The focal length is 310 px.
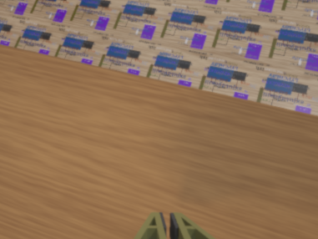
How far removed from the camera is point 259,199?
0.582 ft

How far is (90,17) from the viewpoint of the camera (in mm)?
1180

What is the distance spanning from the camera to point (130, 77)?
0.691 ft

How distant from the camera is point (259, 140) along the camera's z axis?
0.620 ft

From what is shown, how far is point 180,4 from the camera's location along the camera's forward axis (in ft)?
3.81
